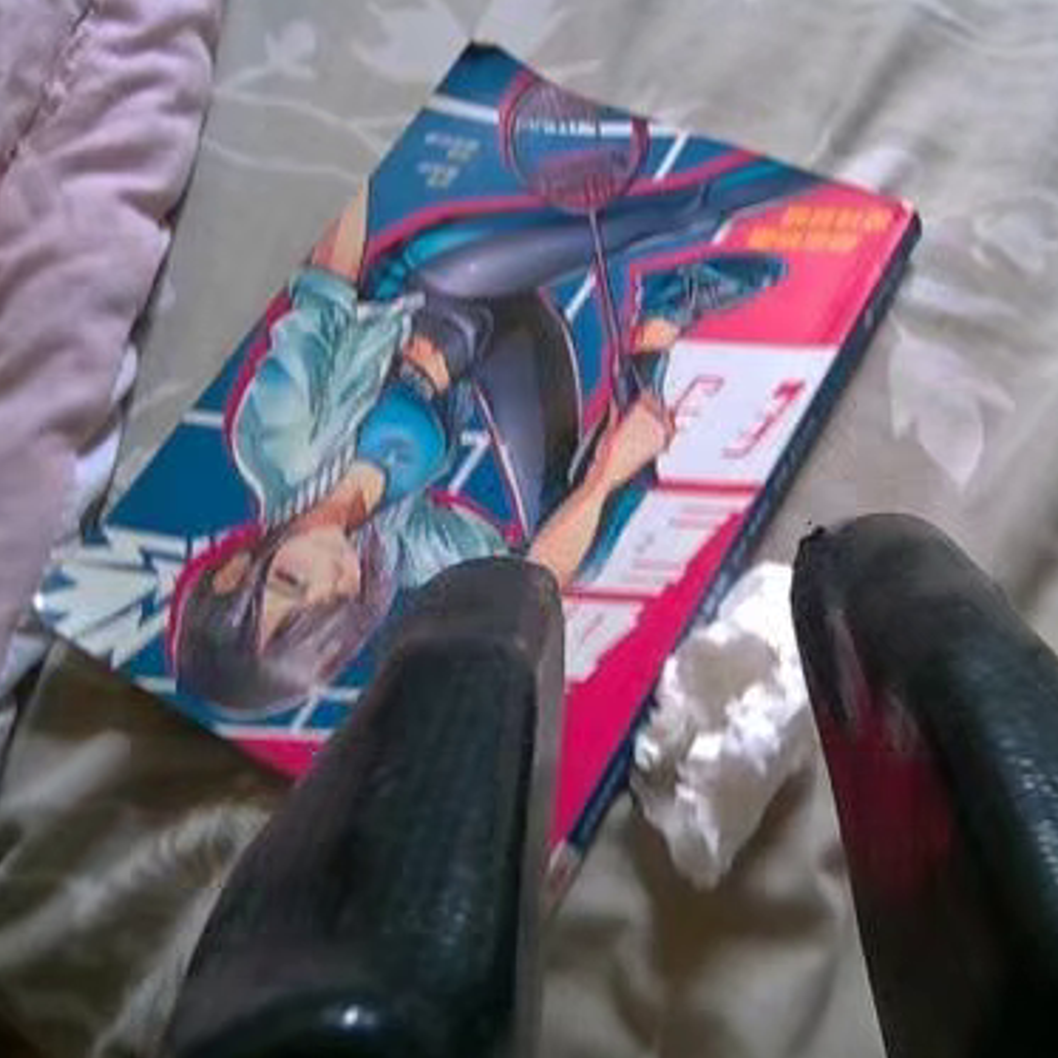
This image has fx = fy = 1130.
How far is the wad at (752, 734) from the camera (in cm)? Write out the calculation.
Actual size ~ 3.6 cm
Edge pixels: (663, 667), (802, 771)
Apparent size = sqrt((802 - 663)**2 + (771 - 667)**2) = 174 px
Depth = focal length * actual size / apparent size = 1130 * 3.6 / 174 = 23.4 cm
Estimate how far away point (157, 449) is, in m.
0.275
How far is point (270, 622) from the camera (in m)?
0.256
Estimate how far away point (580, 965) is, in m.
0.234
